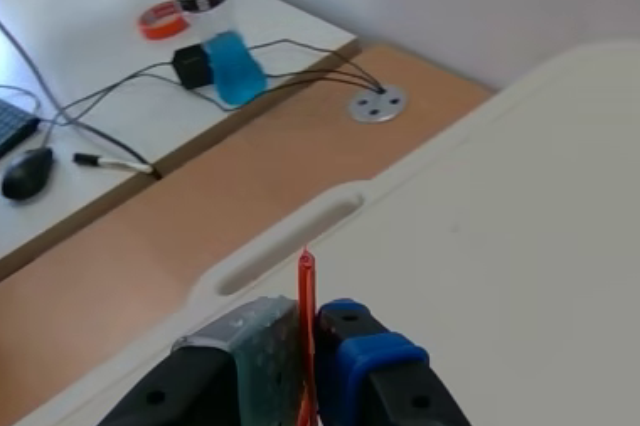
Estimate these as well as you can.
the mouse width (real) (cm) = 5.7
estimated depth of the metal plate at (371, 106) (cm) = 84.2
